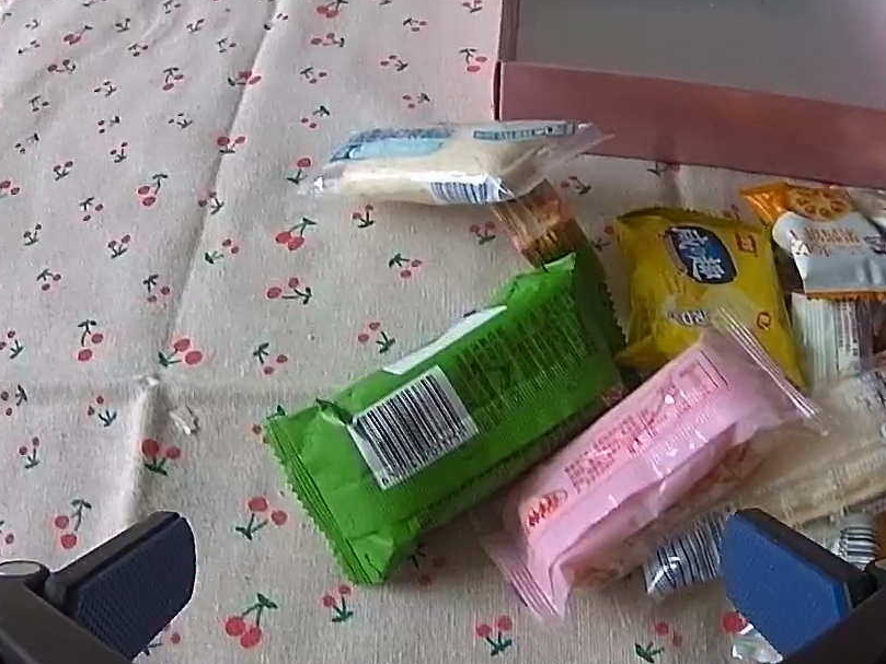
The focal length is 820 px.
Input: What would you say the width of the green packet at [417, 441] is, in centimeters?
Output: 4.4 centimeters
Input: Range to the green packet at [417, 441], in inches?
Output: 8.5 inches
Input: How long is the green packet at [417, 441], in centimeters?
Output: 10.2 centimeters
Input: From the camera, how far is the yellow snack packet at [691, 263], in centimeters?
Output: 27.1 centimeters
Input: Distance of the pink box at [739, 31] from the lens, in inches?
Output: 15.2 inches
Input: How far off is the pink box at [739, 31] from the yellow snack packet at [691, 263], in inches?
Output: 7.4 inches
